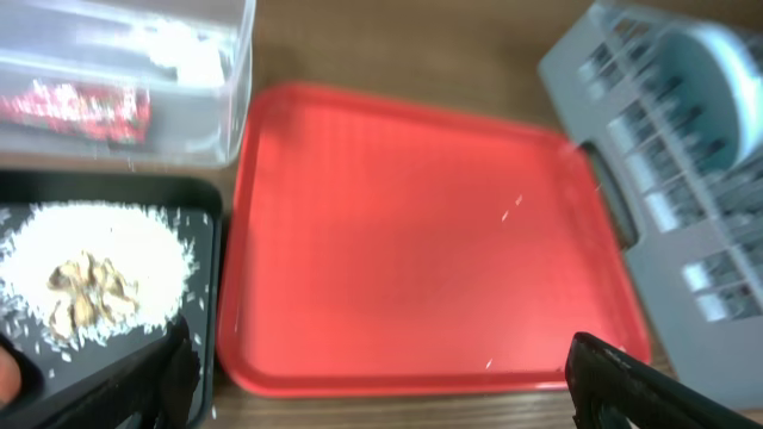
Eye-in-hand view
> Looking at the gripper, is the red tray located at (x=425, y=263) off to its left or its right?
Right.
> Do I correct left or right to get aligned with the black tray located at (x=30, y=186)?
Left.
> The black tray located at (x=30, y=186): still ahead of the fingertips after they advance 9 cm in the direction they face?
Yes.
> Along the gripper's pointing direction, would the red tray located at (x=425, y=263) lie beyond a 40 cm advance?
No.
